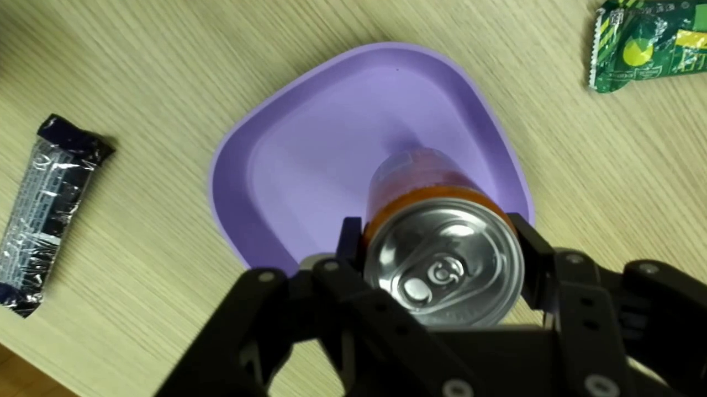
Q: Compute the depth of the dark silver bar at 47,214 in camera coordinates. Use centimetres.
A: The dark silver bar at 47,214 sits about 27.7 cm away.
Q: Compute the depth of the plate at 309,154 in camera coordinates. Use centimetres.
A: The plate at 309,154 sits about 26.9 cm away.
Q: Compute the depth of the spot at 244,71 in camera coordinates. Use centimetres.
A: The spot at 244,71 sits about 25.3 cm away.
